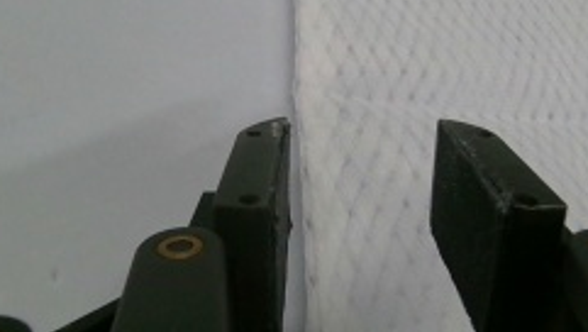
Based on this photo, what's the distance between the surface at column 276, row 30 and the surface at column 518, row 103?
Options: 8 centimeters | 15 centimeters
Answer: 8 centimeters
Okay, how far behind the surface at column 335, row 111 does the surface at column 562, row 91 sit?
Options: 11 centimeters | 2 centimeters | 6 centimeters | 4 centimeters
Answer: 4 centimeters
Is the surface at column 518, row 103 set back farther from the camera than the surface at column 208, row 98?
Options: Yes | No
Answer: Yes
